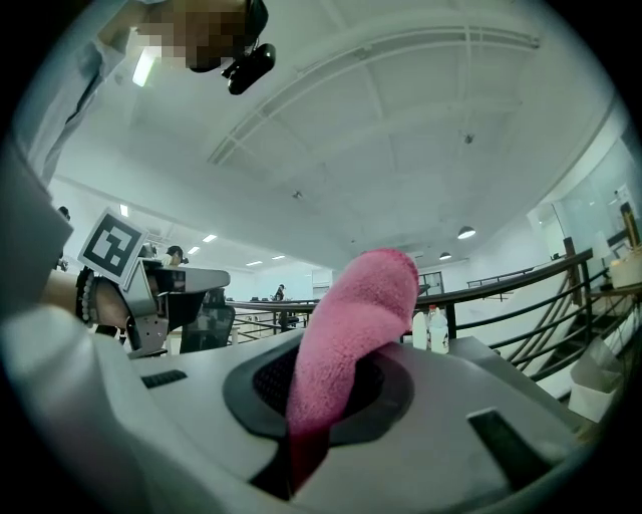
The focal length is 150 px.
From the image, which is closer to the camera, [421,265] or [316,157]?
[316,157]

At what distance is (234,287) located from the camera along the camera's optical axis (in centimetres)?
737.5

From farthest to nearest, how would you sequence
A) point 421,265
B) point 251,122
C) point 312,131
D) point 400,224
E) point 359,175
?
point 421,265 → point 400,224 → point 359,175 → point 312,131 → point 251,122

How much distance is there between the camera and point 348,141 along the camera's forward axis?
2335 millimetres

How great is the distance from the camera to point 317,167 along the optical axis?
2924 millimetres

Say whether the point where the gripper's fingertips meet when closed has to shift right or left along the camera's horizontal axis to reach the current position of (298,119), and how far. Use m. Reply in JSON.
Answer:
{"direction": "left", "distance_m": 0.364}

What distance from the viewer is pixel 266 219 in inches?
131.02

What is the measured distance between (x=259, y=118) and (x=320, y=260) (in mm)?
4150

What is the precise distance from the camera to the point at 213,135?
1739mm

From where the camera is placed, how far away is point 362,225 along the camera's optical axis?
518.1 cm

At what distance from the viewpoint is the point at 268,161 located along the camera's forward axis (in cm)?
261.6

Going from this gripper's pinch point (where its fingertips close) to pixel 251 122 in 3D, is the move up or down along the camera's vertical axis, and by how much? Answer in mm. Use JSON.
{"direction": "up", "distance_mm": 2016}

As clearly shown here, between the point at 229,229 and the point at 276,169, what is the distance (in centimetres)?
155.5

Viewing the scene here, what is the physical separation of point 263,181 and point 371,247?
17.107ft

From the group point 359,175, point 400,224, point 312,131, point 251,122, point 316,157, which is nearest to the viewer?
point 251,122

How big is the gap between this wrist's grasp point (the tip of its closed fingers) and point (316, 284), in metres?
7.133

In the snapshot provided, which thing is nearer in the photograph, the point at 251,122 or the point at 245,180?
the point at 251,122

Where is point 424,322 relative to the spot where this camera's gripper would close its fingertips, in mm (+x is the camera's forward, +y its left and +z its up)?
(521, -515, -284)

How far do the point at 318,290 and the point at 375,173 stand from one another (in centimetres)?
536.3

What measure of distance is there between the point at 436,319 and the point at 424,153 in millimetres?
3403

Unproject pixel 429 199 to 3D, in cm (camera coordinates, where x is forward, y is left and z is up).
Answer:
(372.0, -313.6, 161.1)

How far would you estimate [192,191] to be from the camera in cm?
205.7

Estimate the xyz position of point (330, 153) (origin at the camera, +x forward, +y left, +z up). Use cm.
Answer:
(258.3, -16.3, 194.6)

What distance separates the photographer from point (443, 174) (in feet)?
9.265

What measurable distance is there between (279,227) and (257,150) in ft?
5.923

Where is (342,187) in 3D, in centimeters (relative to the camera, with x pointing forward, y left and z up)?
(352.2, -50.5, 165.7)

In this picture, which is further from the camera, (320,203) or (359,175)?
(320,203)
